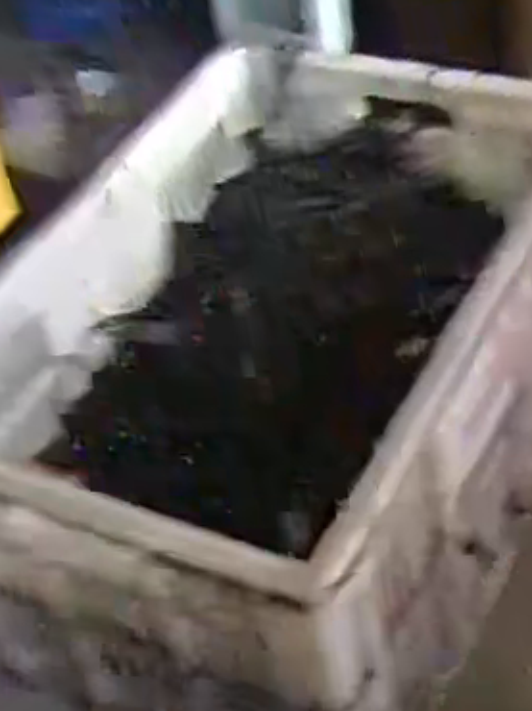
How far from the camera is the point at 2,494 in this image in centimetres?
73.0

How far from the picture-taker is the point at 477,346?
944mm

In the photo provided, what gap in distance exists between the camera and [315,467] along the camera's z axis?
1.017 metres

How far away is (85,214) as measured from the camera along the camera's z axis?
916 millimetres

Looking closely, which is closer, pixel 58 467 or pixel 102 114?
pixel 58 467

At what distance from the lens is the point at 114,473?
3.213 ft

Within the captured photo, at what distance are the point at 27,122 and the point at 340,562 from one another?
646 mm

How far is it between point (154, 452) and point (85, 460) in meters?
0.056

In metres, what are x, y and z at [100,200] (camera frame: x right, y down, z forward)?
(-0.125, -0.117, 0.919)

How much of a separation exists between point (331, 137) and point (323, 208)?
85 millimetres

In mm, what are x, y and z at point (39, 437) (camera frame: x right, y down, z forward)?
(-181, 66, 959)

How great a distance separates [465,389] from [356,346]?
0.322 ft

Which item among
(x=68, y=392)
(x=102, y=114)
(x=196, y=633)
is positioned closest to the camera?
(x=196, y=633)

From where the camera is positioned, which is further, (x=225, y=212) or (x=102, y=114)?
(x=102, y=114)

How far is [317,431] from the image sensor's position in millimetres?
1007

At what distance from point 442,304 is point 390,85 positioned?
0.191m

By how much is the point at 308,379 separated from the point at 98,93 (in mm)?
318

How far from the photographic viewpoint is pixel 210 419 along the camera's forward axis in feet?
3.223

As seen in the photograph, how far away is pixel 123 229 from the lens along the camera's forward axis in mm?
936

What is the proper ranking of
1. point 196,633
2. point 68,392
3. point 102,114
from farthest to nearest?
1. point 102,114
2. point 68,392
3. point 196,633

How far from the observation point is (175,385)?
0.973m

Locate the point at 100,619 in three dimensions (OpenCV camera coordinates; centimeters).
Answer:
(-10.9, 17.5, 78.1)

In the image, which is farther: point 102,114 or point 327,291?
point 102,114
